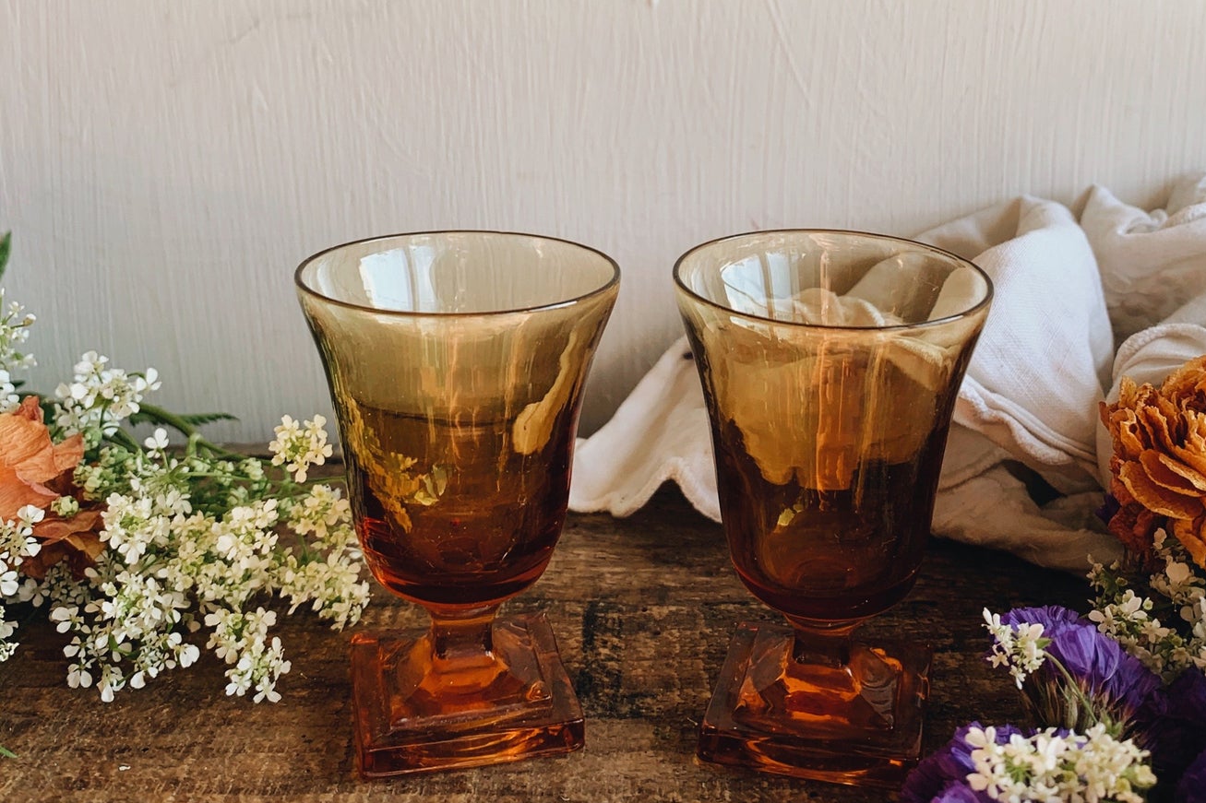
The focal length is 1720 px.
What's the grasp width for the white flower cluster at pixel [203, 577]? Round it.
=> About 7 cm
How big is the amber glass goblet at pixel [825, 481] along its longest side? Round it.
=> About 12 cm
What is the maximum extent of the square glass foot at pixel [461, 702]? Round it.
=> About 5 cm
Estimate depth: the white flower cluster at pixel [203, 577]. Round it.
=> About 42 cm
